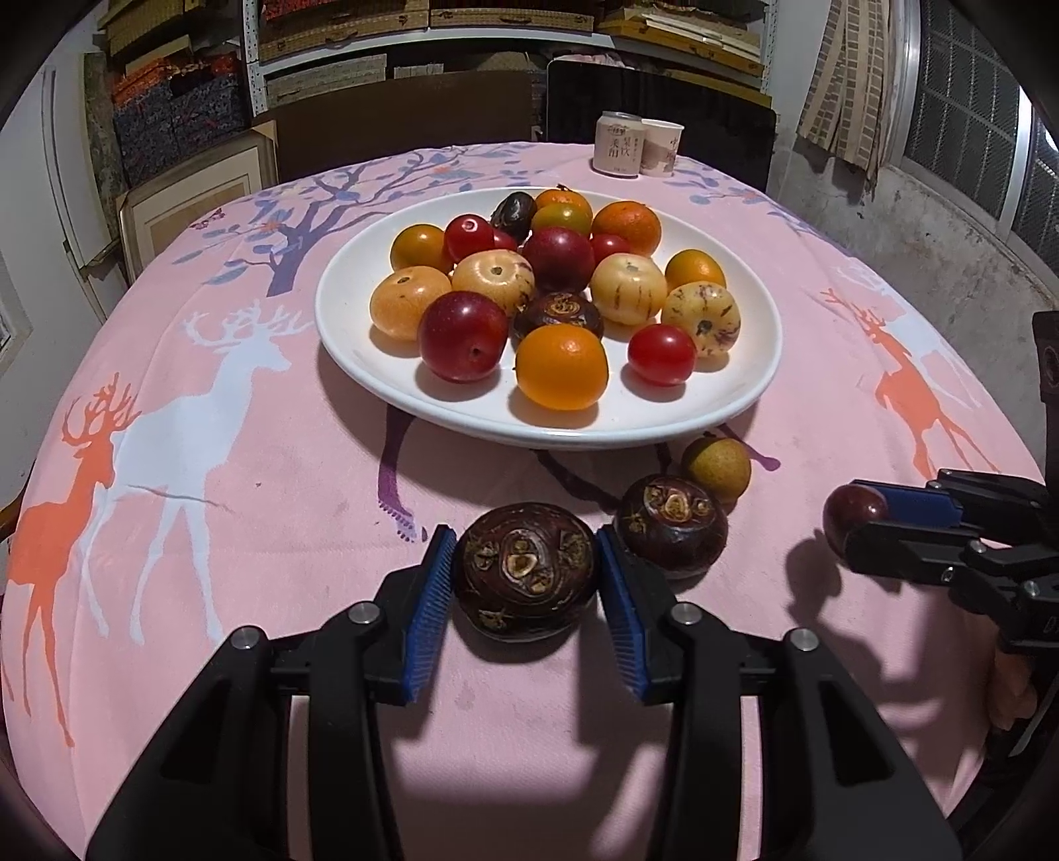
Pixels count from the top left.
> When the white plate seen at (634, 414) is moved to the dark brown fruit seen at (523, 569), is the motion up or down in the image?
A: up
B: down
B
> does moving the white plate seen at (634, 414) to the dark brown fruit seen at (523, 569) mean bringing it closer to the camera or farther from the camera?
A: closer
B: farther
A
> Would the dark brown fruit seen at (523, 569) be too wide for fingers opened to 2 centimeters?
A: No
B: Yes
B
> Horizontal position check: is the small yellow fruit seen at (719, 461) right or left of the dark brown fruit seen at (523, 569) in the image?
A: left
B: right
B
